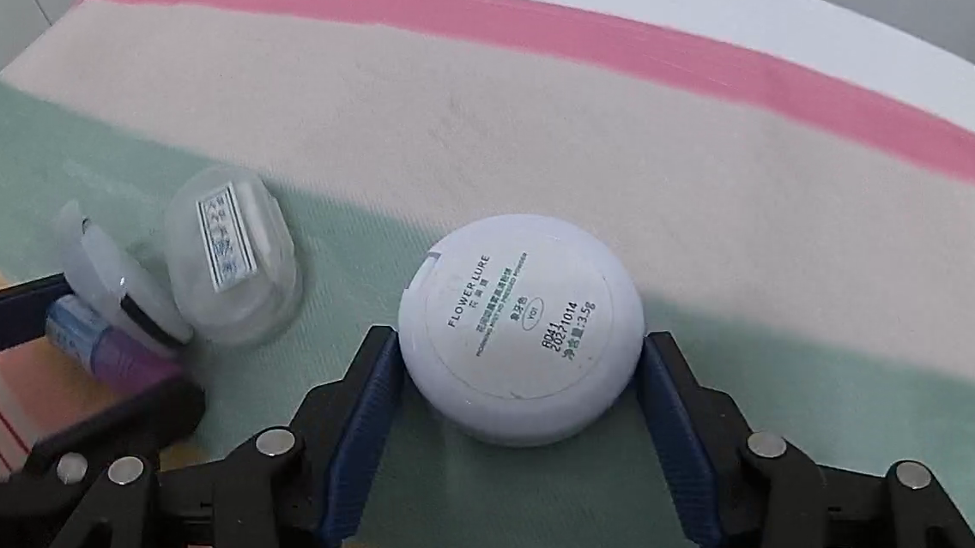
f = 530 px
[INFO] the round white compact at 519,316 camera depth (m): 0.105
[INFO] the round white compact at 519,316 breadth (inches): 2.0
